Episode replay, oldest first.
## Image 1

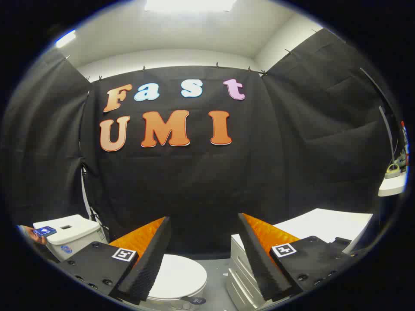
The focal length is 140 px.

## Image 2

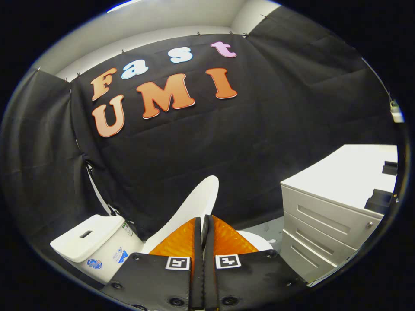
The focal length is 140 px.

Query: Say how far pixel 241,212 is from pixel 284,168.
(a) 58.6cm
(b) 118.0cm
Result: (a)
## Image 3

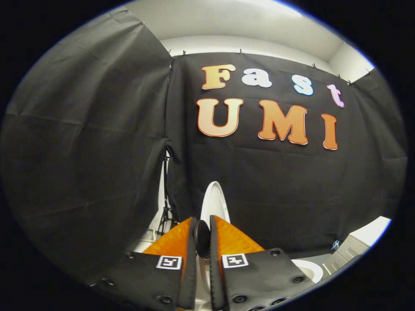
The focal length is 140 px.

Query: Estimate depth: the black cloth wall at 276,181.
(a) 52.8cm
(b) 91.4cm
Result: (b)
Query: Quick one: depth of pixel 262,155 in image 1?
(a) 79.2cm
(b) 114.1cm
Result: (b)
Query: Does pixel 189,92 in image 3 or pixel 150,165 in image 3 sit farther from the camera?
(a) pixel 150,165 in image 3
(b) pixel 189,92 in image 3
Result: (b)
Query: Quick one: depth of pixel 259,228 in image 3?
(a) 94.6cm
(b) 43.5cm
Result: (a)
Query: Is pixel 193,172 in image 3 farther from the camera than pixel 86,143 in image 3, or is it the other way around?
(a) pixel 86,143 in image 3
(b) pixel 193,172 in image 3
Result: (b)
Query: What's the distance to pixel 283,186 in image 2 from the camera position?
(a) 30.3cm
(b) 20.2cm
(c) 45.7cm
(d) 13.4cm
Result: (c)
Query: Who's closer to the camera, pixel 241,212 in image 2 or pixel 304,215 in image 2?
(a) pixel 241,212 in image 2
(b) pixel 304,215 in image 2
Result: (b)
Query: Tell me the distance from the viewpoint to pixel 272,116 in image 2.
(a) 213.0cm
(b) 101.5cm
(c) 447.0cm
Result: (b)
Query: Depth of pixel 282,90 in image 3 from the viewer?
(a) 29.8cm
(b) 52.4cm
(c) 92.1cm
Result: (c)
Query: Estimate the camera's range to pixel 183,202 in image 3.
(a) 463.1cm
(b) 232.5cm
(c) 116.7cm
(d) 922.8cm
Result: (c)
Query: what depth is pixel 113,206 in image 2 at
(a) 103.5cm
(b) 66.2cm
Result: (a)
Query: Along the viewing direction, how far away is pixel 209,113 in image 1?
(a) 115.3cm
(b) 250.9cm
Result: (a)
